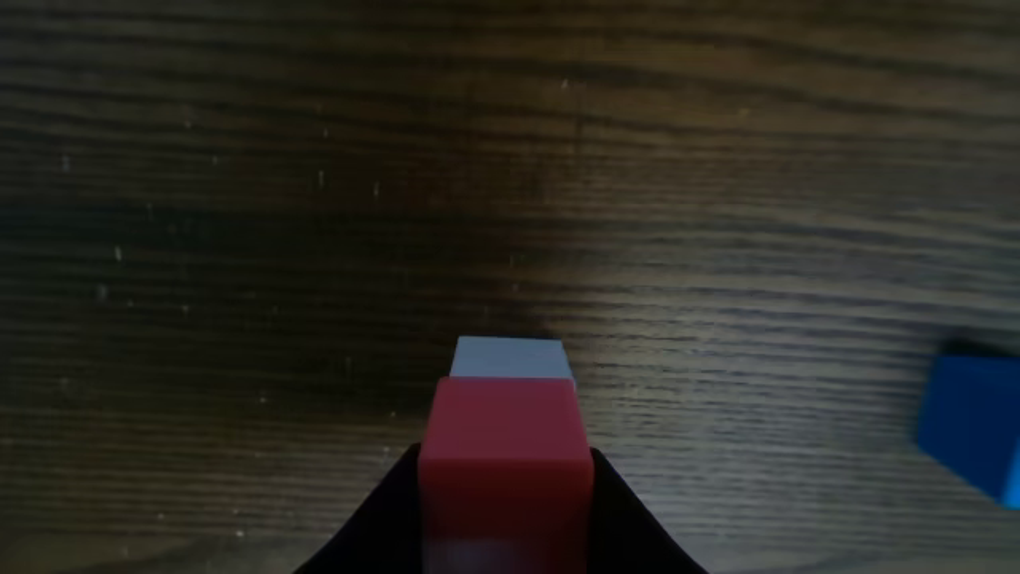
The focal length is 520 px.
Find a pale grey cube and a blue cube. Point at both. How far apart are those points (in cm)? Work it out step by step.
Pale grey cube: pixel (510, 359), depth ≈ 11.5 cm
Blue cube: pixel (976, 421), depth ≈ 11.8 cm
Gap in the image plane ≈ 10.9 cm
Depth gap = 11.8 - 11.5 = 0.3 cm
Straight-line distance = √(gap in the image plane² + depth gap²) = √(10.9² + 0.3²) = 10.9 cm
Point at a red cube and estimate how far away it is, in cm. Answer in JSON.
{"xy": [506, 467], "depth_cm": 7.5}
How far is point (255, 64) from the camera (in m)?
0.116
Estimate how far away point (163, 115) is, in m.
0.118
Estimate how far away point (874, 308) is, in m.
0.128
